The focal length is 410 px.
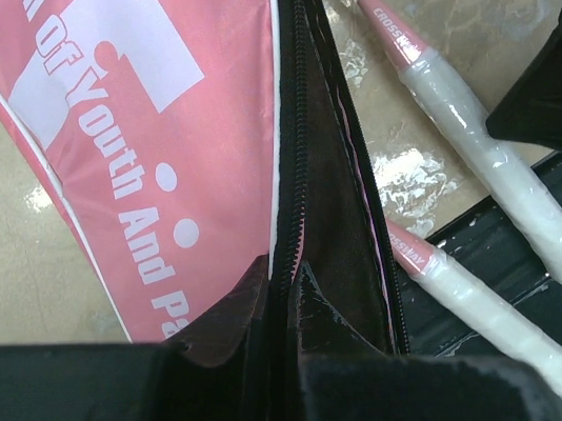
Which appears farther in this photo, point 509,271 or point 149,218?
point 509,271

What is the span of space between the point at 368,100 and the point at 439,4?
71mm

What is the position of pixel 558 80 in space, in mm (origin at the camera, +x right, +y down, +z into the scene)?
(114, -54, 160)

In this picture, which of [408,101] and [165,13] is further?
[408,101]

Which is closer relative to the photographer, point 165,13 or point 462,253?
point 165,13

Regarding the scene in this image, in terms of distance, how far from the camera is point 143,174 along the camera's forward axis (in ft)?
0.664

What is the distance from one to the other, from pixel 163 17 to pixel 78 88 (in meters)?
0.062

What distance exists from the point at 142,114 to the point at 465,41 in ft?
0.623

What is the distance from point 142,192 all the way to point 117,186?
0.018 m

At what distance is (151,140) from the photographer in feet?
0.652

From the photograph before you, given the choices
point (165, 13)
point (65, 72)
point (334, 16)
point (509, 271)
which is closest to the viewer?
point (165, 13)

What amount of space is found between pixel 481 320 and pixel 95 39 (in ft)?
0.837

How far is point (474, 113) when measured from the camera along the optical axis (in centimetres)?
21.5

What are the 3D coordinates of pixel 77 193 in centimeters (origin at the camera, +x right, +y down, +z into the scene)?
(-11.0, -0.9, 22.7)

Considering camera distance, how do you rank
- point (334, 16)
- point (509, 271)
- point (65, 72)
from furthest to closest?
point (509, 271) → point (334, 16) → point (65, 72)

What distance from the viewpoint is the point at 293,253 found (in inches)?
4.62

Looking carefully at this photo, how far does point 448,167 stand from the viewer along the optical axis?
0.813 ft

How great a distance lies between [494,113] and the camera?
19.8 cm

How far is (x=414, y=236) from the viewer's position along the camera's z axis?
0.758ft

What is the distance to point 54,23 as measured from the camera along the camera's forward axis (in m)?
0.207

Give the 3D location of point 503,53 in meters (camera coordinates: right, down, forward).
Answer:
(0.136, -0.096, 0.239)

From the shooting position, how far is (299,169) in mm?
118

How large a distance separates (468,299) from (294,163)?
165 mm
